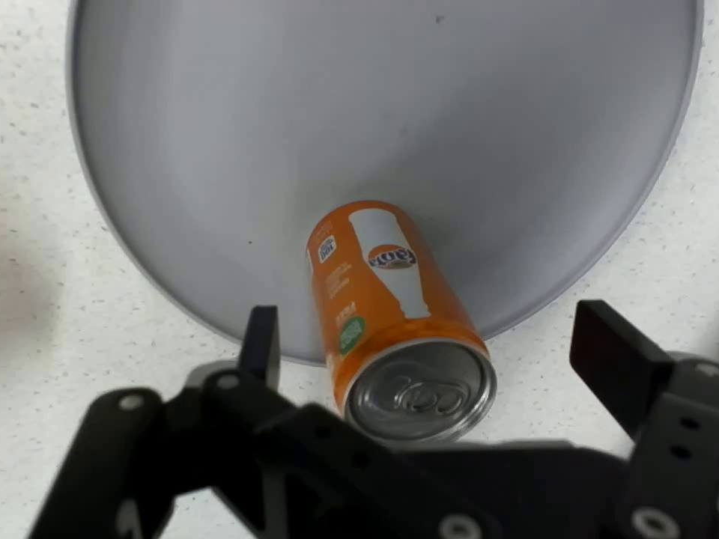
Question: Looking at this photo, what's the depth of the round grey plate at column 214, row 150?
Answer: about 235 millimeters

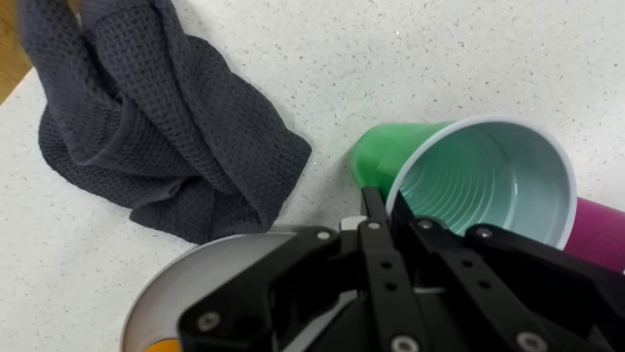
Question: Looking at this photo, what's the depth of point column 193, row 211?
Answer: about 271 millimeters

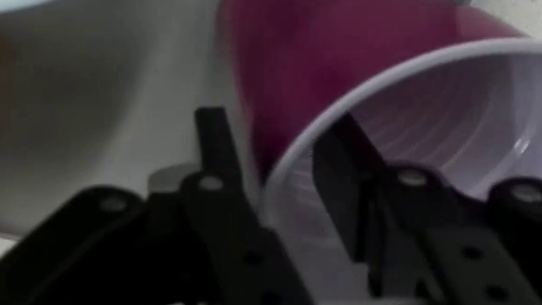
Question: Looking at this photo, what's the depth of point column 77, row 103?
Answer: about 260 millimeters

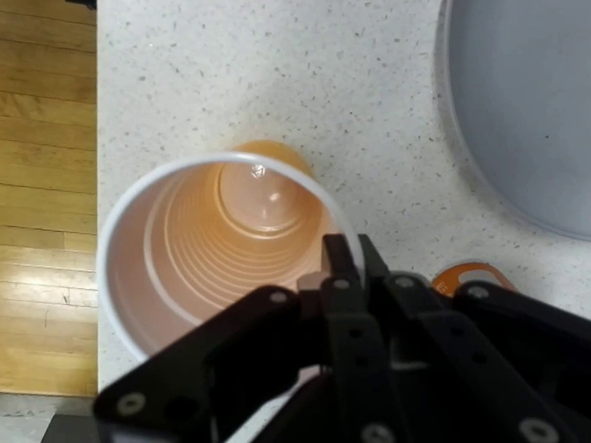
Question: Looking at this photo, what's the depth of point column 373, row 399?
Answer: about 77 millimeters

